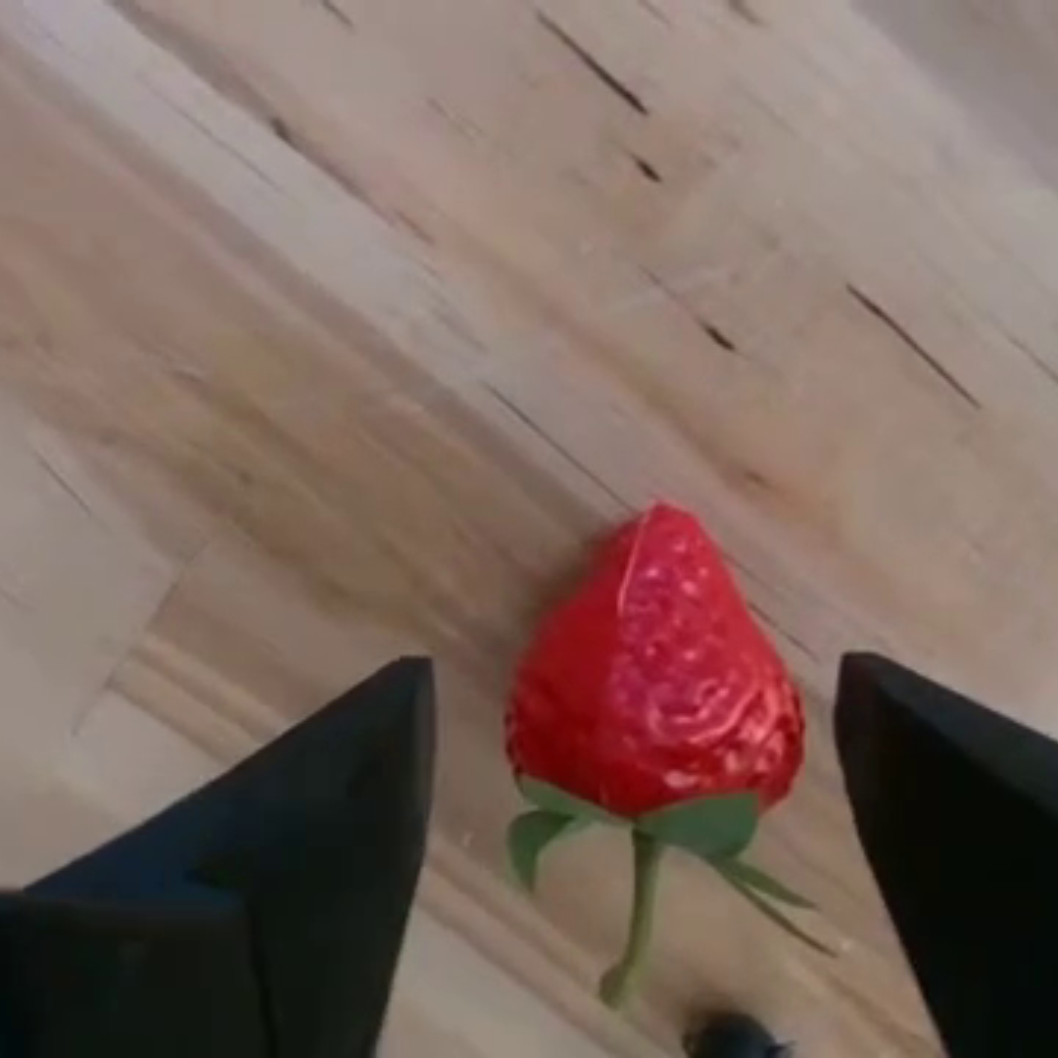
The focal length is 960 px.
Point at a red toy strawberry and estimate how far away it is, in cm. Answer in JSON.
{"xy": [653, 709], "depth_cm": 9.2}
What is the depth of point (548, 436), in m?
0.113
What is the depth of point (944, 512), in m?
0.114
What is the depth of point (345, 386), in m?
0.112
